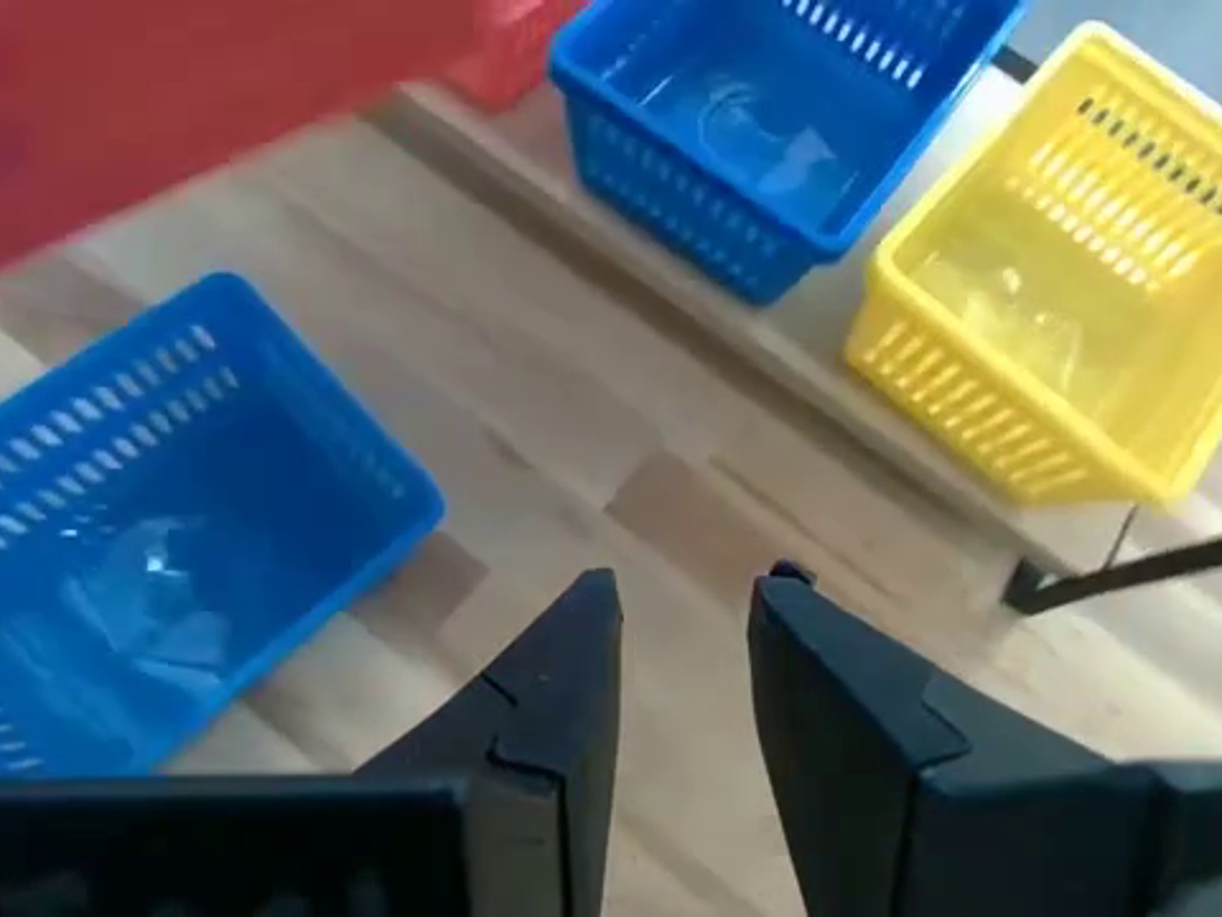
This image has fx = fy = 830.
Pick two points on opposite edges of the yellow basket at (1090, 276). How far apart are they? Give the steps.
Physical span: about 15.5 cm
Edge pixels: (969, 460), (1219, 110)
Span in pixels = sqrt((1219 - 969)^2 + (460 - 110)^2) = 430 px
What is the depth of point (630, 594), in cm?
31.1
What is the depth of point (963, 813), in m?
0.06
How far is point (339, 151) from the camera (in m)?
0.36
